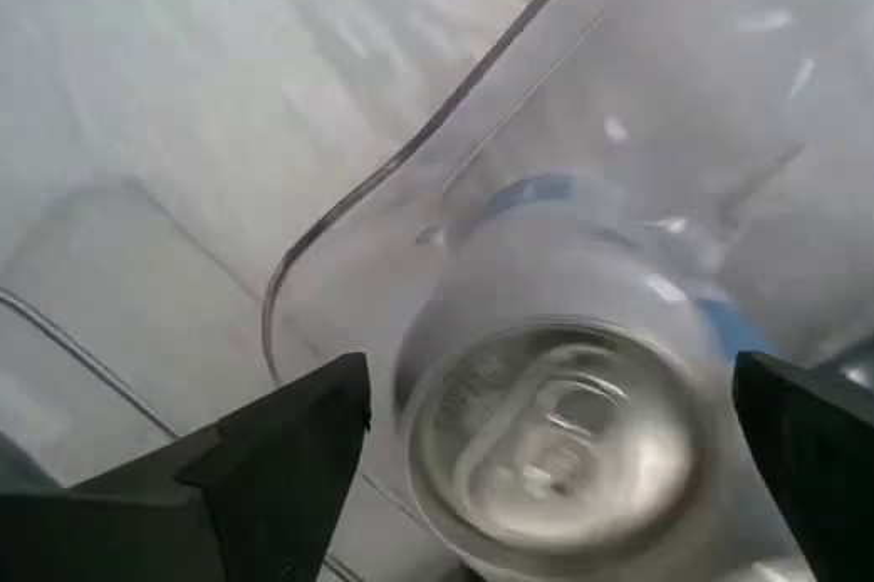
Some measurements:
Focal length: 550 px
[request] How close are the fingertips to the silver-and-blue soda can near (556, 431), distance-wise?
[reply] 1.2 cm
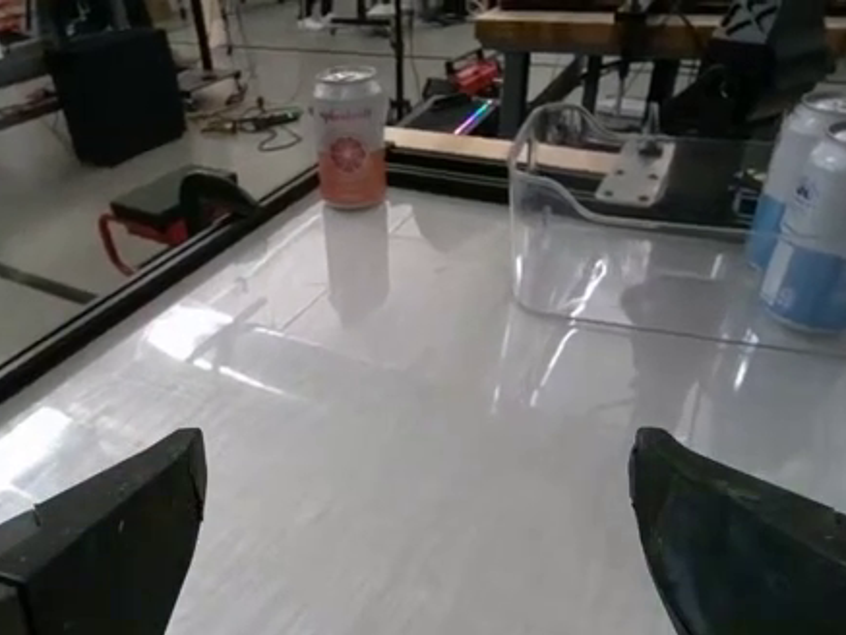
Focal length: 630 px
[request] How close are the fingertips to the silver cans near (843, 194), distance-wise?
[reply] 39.2 cm
